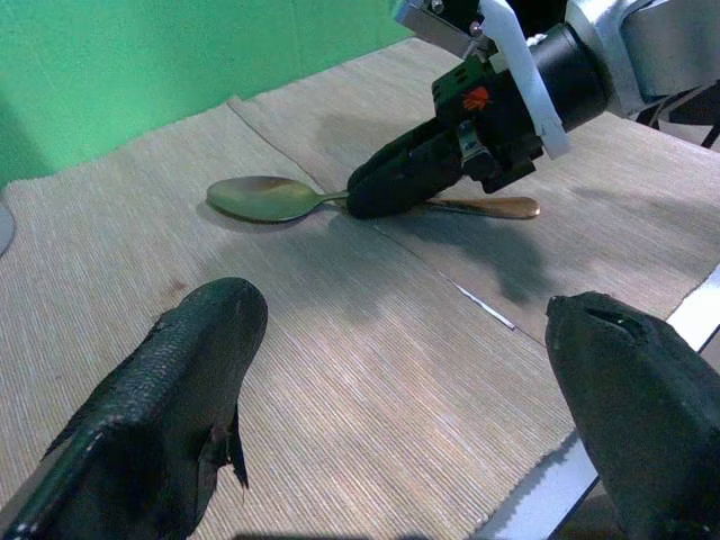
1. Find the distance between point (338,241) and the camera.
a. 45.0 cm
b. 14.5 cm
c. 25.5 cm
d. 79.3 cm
c
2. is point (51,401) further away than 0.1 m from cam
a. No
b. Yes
b
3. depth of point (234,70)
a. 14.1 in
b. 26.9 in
a
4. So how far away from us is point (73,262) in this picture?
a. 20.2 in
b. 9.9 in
b
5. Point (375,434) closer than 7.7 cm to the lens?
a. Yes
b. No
b
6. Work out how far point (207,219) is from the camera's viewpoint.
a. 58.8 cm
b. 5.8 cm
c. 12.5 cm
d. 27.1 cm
d
